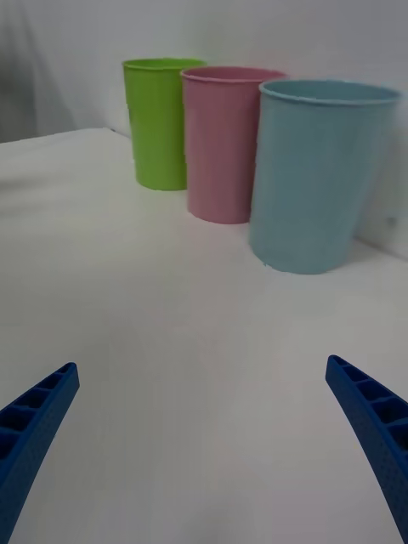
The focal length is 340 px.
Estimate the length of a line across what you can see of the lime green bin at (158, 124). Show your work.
Real span ≈ 26.9 cm
Edges: (164, 58), (164, 190)
Span in the image = 190 − 58 = 132 px
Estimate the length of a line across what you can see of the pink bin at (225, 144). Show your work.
Real span ≈ 27.0 cm
Edges: (233, 66), (233, 223)
Span in the image = 223 − 66 = 157 px
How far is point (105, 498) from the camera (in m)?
0.246
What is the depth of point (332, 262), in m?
0.469
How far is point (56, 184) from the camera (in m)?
0.709
